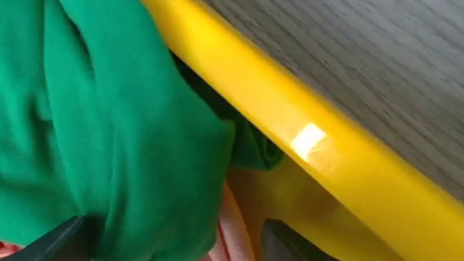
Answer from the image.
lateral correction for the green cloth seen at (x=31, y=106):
Left.
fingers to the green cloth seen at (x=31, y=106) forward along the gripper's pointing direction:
2 centimetres.
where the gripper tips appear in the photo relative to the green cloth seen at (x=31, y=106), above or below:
Below.
